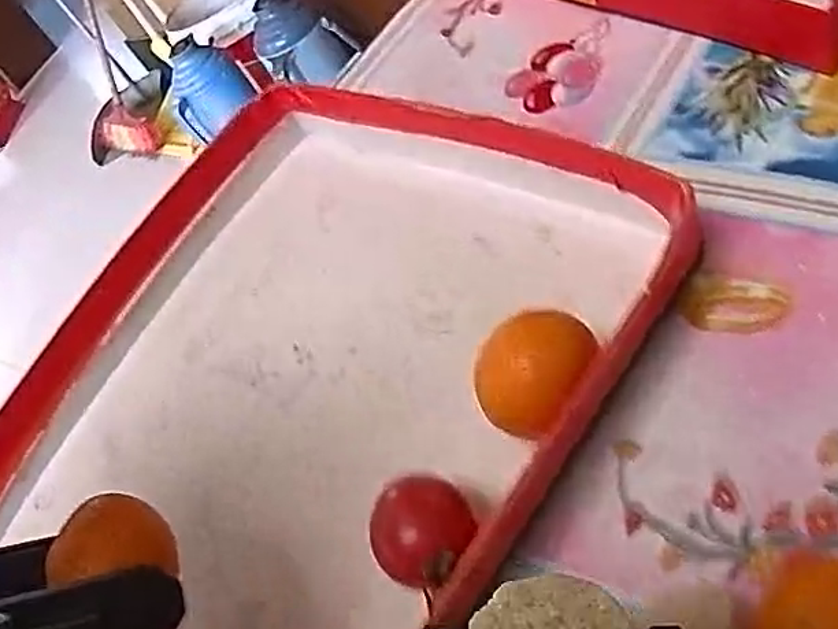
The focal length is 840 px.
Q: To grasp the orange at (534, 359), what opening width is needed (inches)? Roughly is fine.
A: Around 1 inch across.
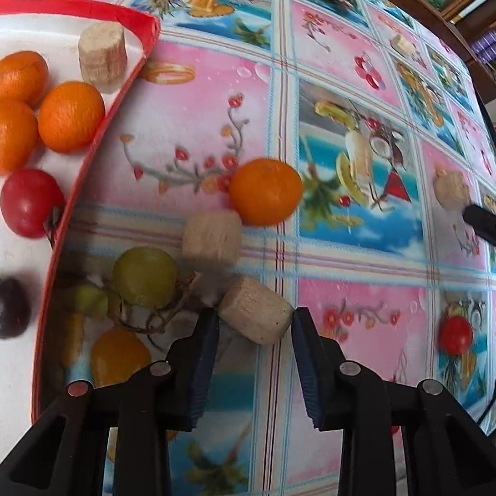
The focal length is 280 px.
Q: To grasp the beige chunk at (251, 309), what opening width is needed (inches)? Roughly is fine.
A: Around 1 inch across.
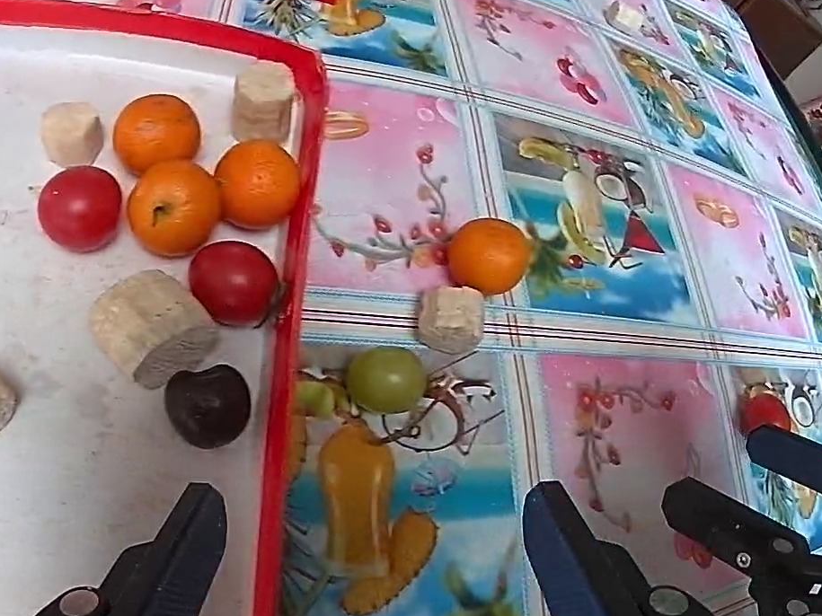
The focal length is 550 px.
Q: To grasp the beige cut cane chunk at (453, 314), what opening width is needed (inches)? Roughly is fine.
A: Around 1 inch across.
